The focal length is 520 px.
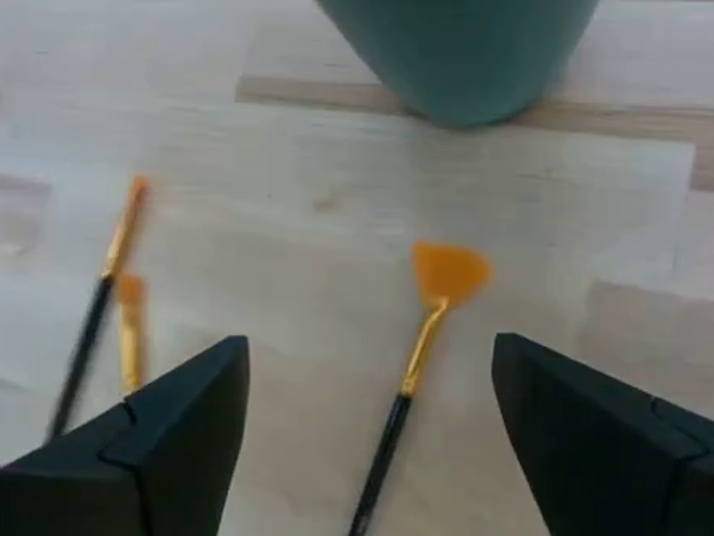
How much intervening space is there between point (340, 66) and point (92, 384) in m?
0.154

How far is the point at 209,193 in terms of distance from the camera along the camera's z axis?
0.643ft

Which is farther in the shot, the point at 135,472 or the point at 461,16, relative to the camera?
the point at 461,16

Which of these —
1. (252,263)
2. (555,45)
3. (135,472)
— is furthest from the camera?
(252,263)

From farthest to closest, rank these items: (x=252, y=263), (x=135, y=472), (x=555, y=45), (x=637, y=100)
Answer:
(x=252, y=263) > (x=637, y=100) > (x=555, y=45) > (x=135, y=472)

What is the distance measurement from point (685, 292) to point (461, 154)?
0.075m

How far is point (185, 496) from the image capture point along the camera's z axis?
7.1 centimetres

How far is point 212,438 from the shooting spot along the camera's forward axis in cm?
8.2

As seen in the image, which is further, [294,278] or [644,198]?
[294,278]

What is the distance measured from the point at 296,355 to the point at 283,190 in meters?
0.059

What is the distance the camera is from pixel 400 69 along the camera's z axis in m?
0.129

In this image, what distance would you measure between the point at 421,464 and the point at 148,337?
110 millimetres

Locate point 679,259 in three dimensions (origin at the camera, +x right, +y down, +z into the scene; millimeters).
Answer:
(89, -2, 147)

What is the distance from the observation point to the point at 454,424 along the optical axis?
0.520 feet

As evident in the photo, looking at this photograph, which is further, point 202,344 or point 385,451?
point 202,344

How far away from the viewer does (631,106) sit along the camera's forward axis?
6.16 inches

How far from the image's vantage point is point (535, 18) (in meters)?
0.115

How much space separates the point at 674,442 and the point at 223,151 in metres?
0.173

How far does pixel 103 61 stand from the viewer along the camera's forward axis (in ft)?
0.727

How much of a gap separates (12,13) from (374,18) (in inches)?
9.11

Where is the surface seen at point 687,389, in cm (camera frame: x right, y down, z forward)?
(8.8, 3.2, 14.2)

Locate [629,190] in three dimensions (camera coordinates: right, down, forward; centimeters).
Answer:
(7.8, -2.2, 15.4)

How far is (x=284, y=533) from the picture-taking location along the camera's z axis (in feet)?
0.554
